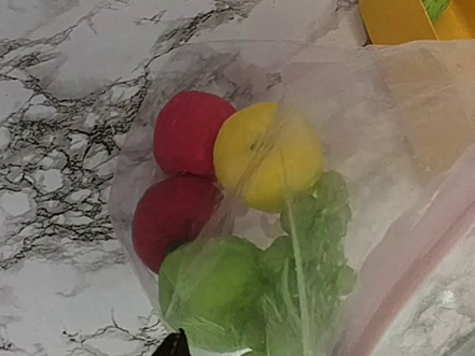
<question>Using only one horizontal arrow key, which one, left or right, walks a crosshair from the red apple near <190, 122> onto the round yellow toy fruit near <262, 161>?</question>
<answer>Right.</answer>
<question>If I tell a helper to swap the red apple near <190, 122> with the round yellow toy fruit near <262, 161>, in which direction would they carry the red apple near <190, 122> across the image, right or left?</question>
<answer>Right.</answer>
